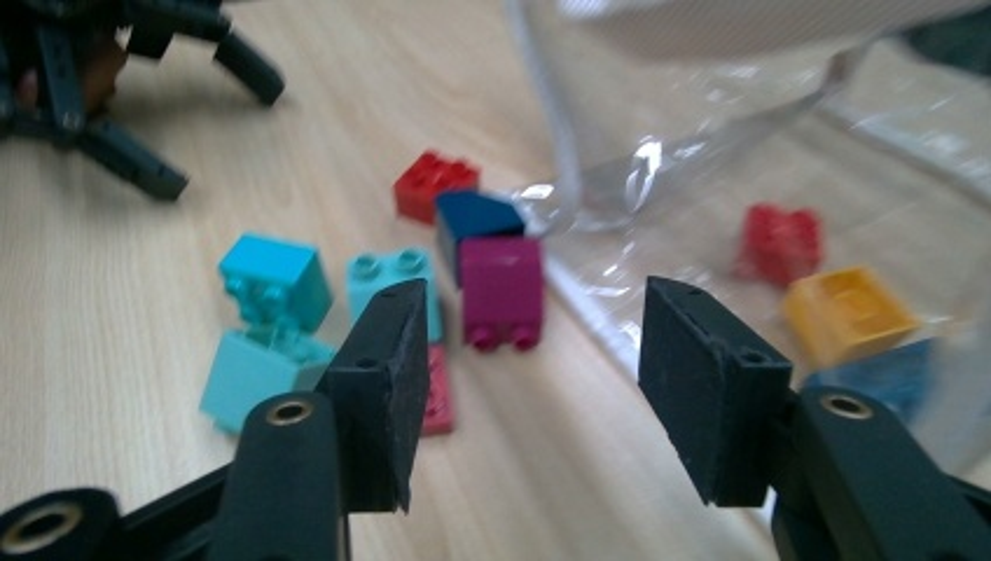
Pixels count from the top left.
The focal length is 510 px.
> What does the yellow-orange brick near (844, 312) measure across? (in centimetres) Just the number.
3.9
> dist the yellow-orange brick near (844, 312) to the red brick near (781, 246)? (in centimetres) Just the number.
3.6
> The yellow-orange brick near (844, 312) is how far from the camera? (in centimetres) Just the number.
19.8
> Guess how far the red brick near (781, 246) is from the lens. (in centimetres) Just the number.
21.6
